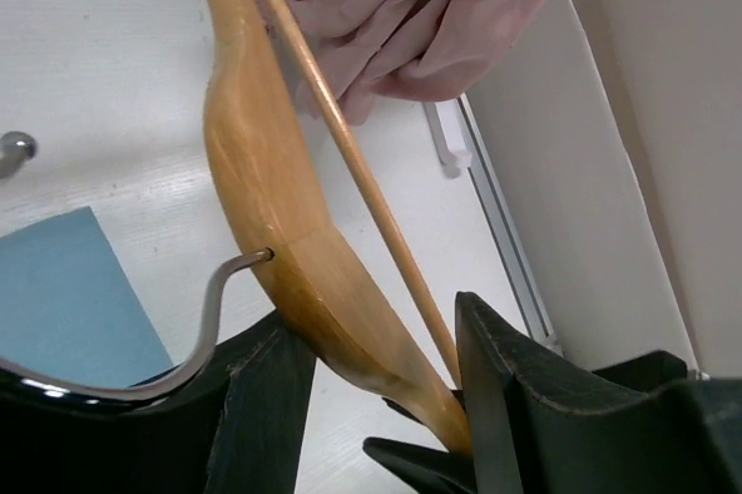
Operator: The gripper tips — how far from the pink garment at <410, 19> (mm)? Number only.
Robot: 221
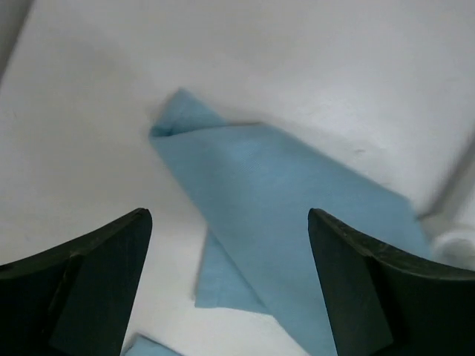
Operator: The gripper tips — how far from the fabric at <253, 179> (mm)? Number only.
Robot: 114
